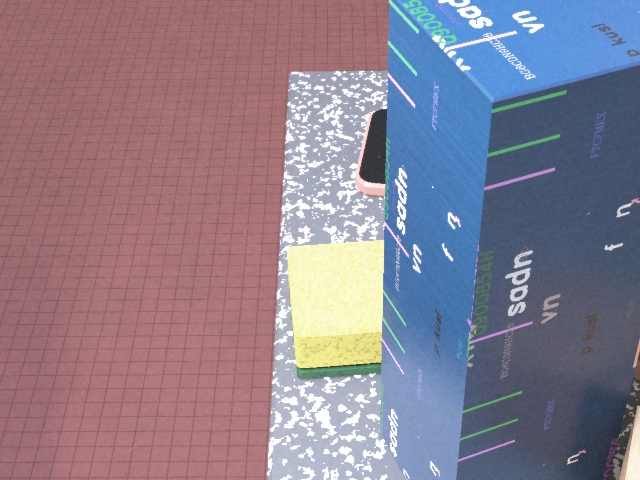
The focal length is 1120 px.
1. What's the z-distance of the surface at (127,143) from the camera?
1.746 metres
2. Range to the surface at (402,7)?
0.338 metres
3. How far away from the viewer does the surface at (554,365) sit?
0.386 metres
4. Looking at this photo, what's the depth of the surface at (484,43)?
0.320 metres
5. What's the camera depth reading for the surface at (322,358)?
0.499 metres
6. The surface at (308,58) — depth?
1.922 metres
7. Give me the depth of the surface at (505,232).
0.333 metres
